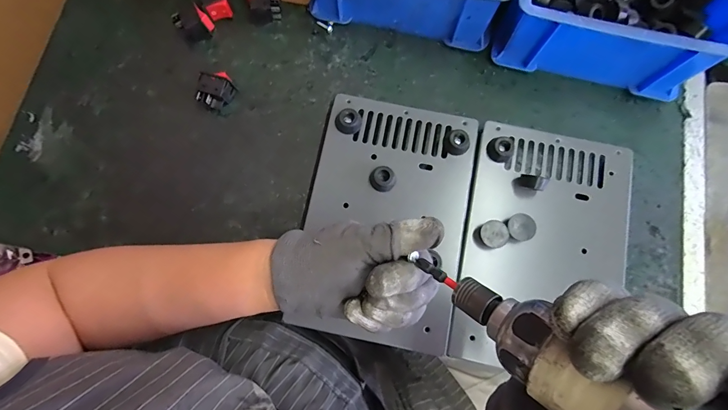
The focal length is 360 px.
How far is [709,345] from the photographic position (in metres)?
0.116

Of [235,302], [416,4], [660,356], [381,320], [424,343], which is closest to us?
[660,356]

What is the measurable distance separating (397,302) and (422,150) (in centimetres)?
17.5

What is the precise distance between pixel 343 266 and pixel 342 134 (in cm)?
16.7

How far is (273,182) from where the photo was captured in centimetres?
36.6

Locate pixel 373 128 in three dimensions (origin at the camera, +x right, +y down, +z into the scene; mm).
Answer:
(10, -77, 362)

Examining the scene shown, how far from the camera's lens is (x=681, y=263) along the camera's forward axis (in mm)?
346

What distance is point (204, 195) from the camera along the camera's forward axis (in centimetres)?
36.2

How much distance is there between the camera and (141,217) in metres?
0.355

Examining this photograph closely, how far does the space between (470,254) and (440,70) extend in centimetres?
20.2

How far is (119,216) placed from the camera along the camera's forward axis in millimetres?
356

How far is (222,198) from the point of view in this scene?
0.362 metres

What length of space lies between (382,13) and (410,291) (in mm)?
297

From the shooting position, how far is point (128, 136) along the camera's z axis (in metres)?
0.375

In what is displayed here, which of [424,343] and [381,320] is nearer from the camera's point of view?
[381,320]

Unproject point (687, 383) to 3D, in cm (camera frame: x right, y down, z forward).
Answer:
(10.0, 5.5, 11.1)

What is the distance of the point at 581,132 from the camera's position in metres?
0.378

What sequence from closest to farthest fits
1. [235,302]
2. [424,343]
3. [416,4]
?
[235,302]
[424,343]
[416,4]

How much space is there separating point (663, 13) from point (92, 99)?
23.26 inches

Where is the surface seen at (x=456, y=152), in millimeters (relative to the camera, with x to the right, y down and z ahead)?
(91, -52, 352)

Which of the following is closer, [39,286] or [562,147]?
[39,286]

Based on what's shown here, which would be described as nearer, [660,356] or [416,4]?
[660,356]

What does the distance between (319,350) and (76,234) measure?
26.9 centimetres
